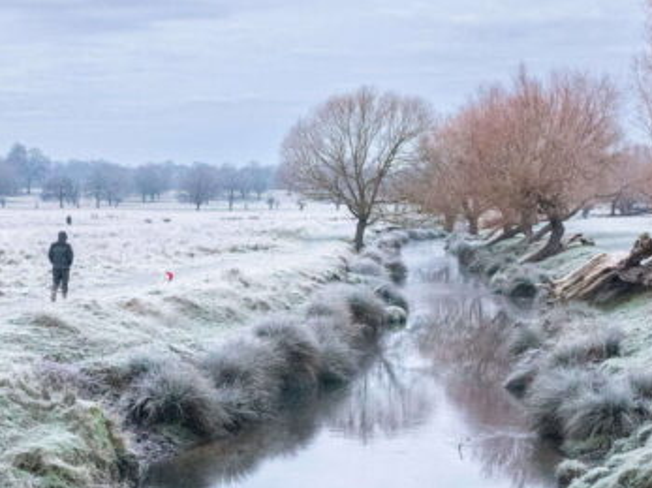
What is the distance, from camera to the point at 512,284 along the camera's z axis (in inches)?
1450

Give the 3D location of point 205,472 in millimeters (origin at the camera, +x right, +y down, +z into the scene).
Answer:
(-1783, 3426, 14169)

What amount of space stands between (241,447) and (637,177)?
17.0 meters

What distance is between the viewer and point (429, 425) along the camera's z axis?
54.7ft

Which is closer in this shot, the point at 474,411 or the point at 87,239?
the point at 474,411

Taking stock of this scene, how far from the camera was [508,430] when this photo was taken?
1567 cm

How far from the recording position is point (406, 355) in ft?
77.8

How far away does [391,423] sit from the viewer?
55.8 ft

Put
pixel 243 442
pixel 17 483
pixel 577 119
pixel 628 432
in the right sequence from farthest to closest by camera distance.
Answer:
pixel 577 119, pixel 243 442, pixel 628 432, pixel 17 483

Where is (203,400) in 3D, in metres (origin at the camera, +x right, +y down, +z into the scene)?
(-2.02, 2.63, 15.86)

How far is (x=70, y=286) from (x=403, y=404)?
13638 mm

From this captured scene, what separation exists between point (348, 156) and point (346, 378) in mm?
32970

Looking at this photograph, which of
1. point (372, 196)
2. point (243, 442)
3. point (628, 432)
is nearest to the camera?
point (628, 432)

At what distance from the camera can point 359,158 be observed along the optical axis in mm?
52358

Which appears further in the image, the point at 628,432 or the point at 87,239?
the point at 87,239

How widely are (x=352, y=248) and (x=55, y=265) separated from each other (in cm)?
3194

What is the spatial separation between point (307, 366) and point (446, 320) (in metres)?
10.4

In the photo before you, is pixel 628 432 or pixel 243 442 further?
pixel 243 442

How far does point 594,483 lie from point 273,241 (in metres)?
47.4

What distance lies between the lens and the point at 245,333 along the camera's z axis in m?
20.5

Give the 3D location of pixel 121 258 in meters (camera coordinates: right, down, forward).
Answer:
(-8.53, 0.61, 40.07)

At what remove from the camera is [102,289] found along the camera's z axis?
27.1 m

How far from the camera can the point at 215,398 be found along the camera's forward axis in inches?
632
